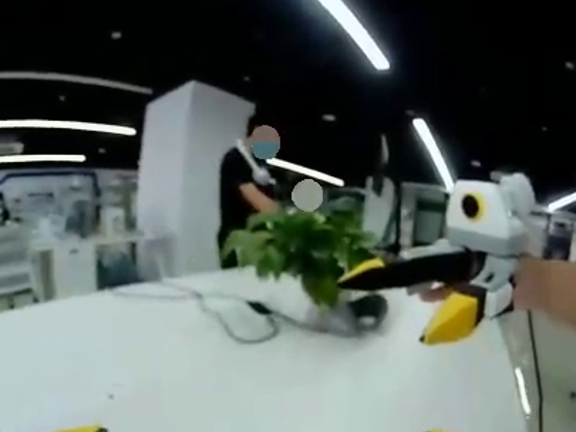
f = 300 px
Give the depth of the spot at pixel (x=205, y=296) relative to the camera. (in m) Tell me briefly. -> 0.933 m, roughly.
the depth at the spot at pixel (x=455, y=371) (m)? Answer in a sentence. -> I'd estimate 0.502 m.
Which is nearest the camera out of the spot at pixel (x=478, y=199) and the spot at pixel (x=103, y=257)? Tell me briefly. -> The spot at pixel (x=478, y=199).
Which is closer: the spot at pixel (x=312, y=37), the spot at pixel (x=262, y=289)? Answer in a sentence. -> That's the spot at pixel (x=262, y=289).
